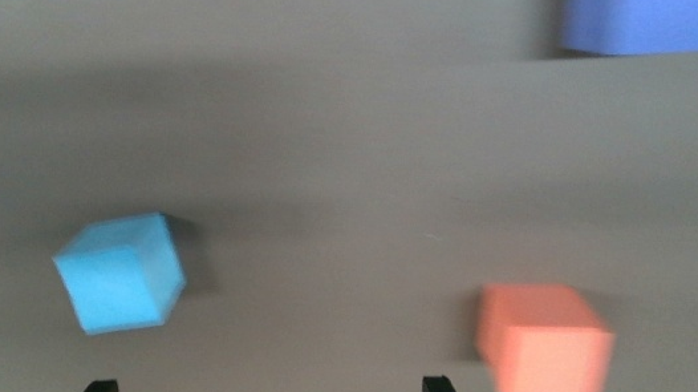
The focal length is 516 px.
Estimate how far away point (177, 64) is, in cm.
35.8
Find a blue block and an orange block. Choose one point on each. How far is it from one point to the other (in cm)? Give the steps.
Blue block: pixel (121, 273), depth ≈ 34.4 cm
Orange block: pixel (545, 343), depth ≈ 35.2 cm
Offset in the image plane ≈ 29.4 cm
Depth offset = 35.2 − 34.4 = 0.8 cm
Straight-line distance = √(offset in the image plane² + depth offset²) = √(29.4² + 0.8²) = 29.4 cm
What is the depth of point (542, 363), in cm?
35.7
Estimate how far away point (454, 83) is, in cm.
35.2
